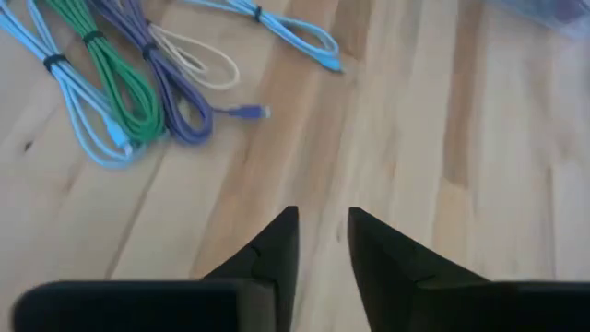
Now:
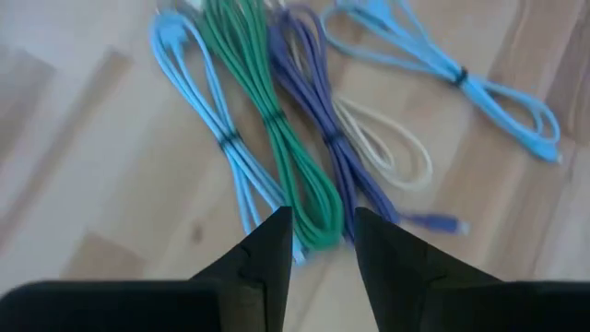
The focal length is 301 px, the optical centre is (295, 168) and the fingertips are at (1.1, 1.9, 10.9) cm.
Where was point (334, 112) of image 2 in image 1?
[150, 35]
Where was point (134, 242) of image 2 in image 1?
out of view
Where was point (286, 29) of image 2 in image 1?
out of view
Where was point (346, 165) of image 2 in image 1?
[162, 72]
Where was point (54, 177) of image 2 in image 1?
out of view
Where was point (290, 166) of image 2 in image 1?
[112, 75]
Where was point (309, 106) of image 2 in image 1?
[126, 29]
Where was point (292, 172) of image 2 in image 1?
[114, 80]
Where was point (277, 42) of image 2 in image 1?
out of view
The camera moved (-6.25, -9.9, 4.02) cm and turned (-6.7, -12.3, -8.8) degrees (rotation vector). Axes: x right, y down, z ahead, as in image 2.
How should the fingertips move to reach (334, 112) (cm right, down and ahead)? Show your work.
In image 1: (150, 35)
Lens distortion: small
Corrected for the turn = (150, 35) rotated by (6.7, 12.3, 8.8) degrees = (240, -14)
Disparity in y = -14 − 112 = -126 px
Pixels from centre = -14 − 168 = -182 px
Depth = (focal length × move down − pixels from centre × move ahead) ÷ disparity = (301 × (-9.9) − (-182) × 4.02) ÷ (-126) = (-2979.9 − (-731.64)) ÷ (-126) = -2248.26 ÷ (-126) = 17.8 cm
Right of the camera = (x − centre x) × depth ÷ focal length = (334 − 295) × 17.8 ÷ 301 = 2.3 cm
Down from the camera = (y − centre y) × depth ÷ focal length = (112 − 168) × 17.8 ÷ 301 = -3.3 cm
Offset = (right, down, depth) − fingertips = (2.3, -3.3, 17.8) − (1.1, 1.9, 10.9) = (1.2, -5.2, 6.9) cm
Would closing now pinch that exact spot? no
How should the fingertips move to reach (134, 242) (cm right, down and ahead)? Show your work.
In image 1: out of view, so can't triangulate
Depth ≈ 16.9 cm
Right of the camera = (x − centre x) × depth ÷ focal length = (134 − 295) × 16.9 ÷ 301 = -9.0 cm
Down from the camera = (y − centre y) × depth ÷ focal length = (242 − 168) × 16.9 ÷ 301 = 4.2 cm
Offset = (right, down, depth) − fingertips = (-9.0, 4.2, 16.9) − (1.1, 1.9, 10.9) = (-10.1, 2.3, 6.0) cm
Would closing now pinch that exact spot? no
